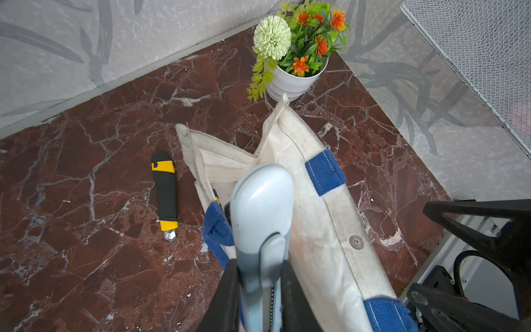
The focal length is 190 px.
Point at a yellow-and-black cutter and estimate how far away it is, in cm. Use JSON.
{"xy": [163, 168], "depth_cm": 35.9}
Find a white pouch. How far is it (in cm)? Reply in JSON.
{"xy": [340, 273], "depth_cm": 20.4}
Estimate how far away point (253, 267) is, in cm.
7.7
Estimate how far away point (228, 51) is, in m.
0.47
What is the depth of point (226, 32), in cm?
49.6
